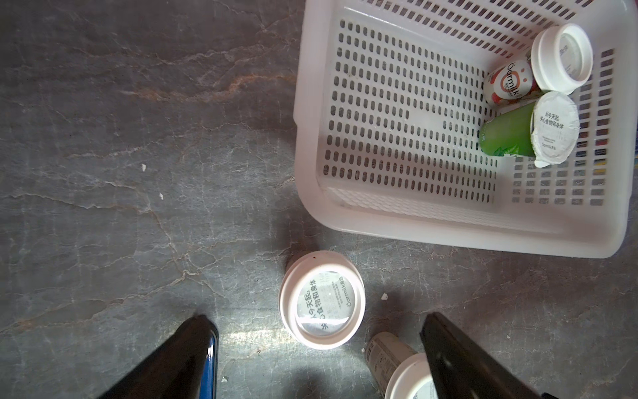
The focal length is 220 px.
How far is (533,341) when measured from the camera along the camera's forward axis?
13.46 inches

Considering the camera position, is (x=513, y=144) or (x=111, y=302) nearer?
(x=111, y=302)

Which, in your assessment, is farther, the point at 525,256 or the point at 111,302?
the point at 525,256

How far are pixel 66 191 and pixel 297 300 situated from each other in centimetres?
21.9

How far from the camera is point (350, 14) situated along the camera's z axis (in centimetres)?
25.8

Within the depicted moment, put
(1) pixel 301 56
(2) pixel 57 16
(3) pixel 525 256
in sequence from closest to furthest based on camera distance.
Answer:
(1) pixel 301 56, (2) pixel 57 16, (3) pixel 525 256

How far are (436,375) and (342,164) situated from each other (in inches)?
7.76

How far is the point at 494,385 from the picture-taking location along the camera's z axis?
60 mm

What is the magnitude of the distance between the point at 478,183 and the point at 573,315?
286 millimetres

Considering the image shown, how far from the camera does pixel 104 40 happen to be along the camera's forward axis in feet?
0.66

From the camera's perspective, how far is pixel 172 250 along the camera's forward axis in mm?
216

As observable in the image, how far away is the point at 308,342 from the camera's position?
16.8cm

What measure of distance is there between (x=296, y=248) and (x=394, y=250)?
12.3 cm

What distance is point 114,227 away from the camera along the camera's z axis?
0.20 meters

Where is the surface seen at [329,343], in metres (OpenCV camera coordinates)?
(0.010, 0.105, 0.173)

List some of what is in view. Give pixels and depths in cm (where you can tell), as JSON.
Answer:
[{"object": "green cup", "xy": [552, 128], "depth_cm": 25.1}, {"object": "lone cup", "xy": [322, 299], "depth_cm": 18.5}, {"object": "red-printed cup", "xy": [560, 57]}]

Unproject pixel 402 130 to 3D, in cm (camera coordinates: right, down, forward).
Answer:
(10.5, -7.7, 27.5)

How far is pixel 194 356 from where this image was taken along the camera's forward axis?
0.08 m
